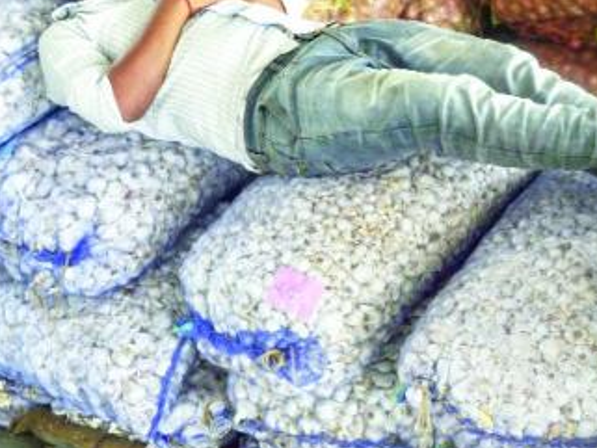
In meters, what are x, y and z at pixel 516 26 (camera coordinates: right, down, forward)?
(0.61, -0.56, 2.74)

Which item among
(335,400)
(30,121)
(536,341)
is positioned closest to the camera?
(536,341)

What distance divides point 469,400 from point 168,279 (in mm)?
726

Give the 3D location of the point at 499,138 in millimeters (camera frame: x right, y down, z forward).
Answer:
(310, -131, 1512)

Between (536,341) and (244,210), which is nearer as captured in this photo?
(536,341)

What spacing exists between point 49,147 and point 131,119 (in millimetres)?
185

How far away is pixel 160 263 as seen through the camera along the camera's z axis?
1932 millimetres

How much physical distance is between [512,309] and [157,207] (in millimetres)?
708

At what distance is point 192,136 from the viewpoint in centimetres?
185

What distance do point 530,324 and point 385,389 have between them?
0.30 metres

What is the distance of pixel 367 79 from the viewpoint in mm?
1643

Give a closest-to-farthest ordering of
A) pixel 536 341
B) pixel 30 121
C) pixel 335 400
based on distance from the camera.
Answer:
pixel 536 341
pixel 335 400
pixel 30 121

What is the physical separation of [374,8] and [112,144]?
3.50 feet

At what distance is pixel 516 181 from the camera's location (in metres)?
1.74

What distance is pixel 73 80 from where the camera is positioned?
1808 mm

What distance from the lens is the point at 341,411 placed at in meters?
1.60

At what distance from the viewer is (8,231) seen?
187 cm

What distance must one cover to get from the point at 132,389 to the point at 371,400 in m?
0.43

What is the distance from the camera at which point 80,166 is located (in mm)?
1842

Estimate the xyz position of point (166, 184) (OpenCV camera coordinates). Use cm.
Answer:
(-23, -7, 184)

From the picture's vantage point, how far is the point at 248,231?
5.42 feet

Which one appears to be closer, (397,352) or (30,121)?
(397,352)
